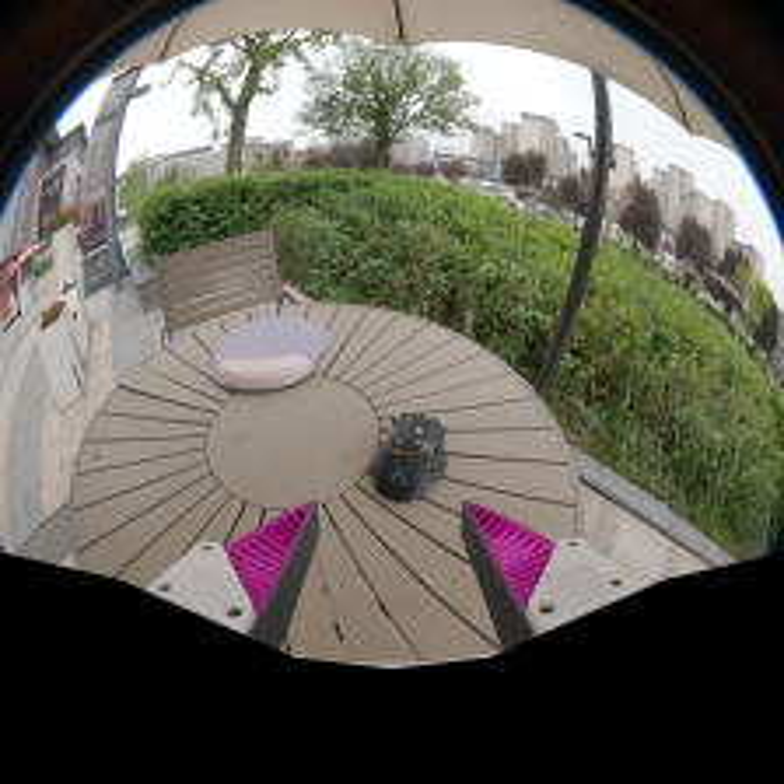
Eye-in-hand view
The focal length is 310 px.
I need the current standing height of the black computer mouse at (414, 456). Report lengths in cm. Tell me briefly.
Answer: I'd say 4.2 cm.
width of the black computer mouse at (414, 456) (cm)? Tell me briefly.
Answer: Close to 8.4 cm.
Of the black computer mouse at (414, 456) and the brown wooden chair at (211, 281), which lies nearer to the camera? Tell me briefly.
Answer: It's the black computer mouse.
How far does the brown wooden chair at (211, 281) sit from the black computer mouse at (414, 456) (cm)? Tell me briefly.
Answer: roughly 103.3 cm
